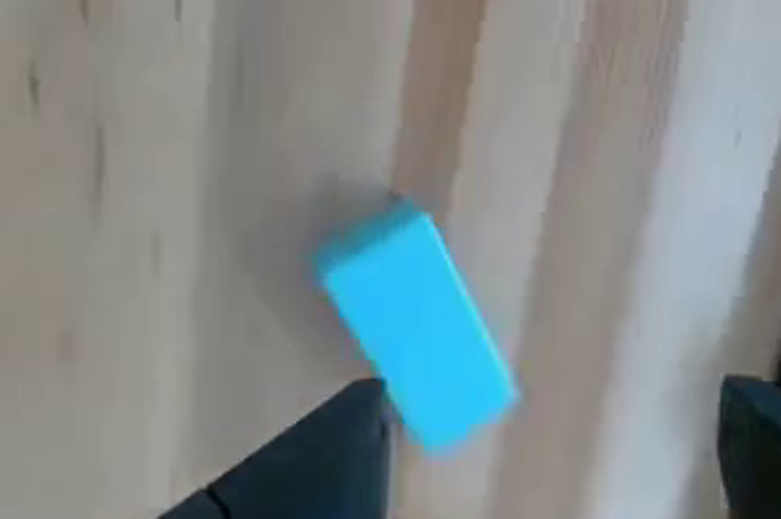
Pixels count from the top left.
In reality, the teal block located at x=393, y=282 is 0.029 metres wide.
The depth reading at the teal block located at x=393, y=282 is 0.203 metres.
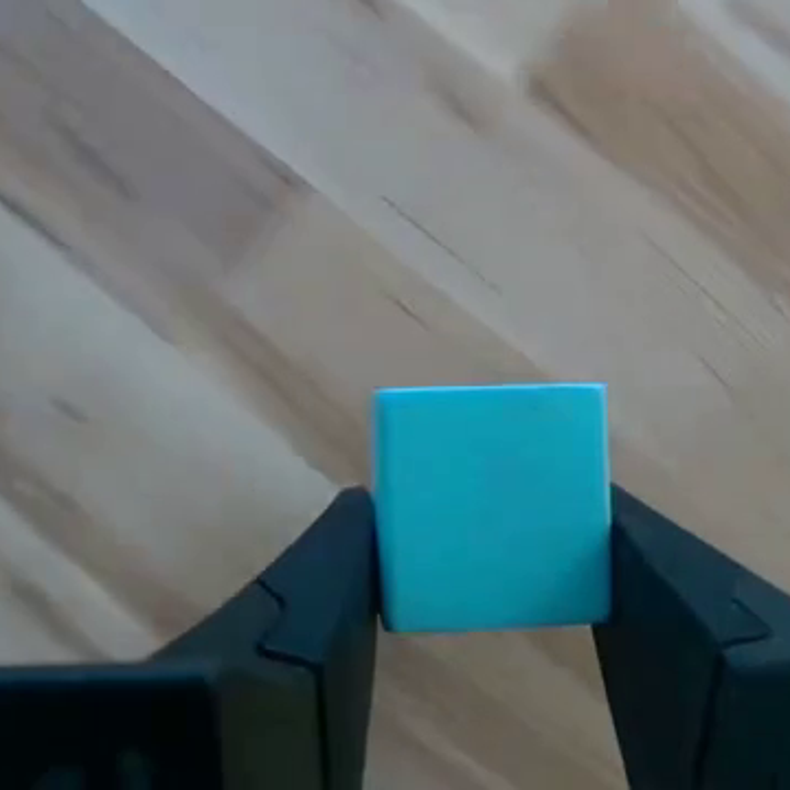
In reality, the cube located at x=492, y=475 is 0.029 metres wide.
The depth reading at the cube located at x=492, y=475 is 0.091 metres.
